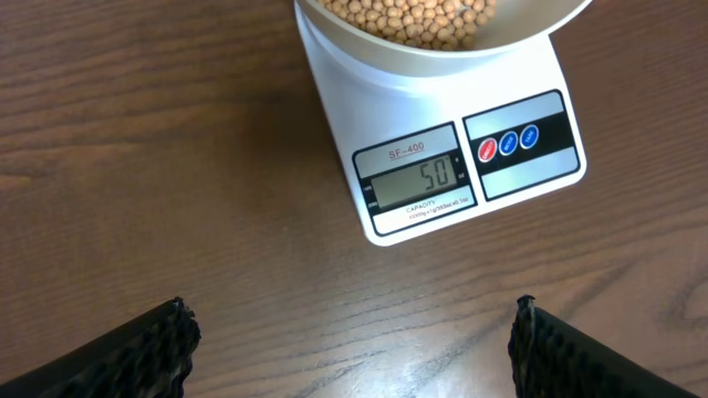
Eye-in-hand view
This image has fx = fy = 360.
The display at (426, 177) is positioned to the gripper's right.
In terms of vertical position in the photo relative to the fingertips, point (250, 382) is further down.
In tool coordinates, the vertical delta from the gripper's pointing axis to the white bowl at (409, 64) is 5.6 centimeters up.
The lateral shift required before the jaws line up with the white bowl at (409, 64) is 2.4 centimeters right.
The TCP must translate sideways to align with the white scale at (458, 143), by 6.4 centimeters right.
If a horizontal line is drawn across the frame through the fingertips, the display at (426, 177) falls above it.
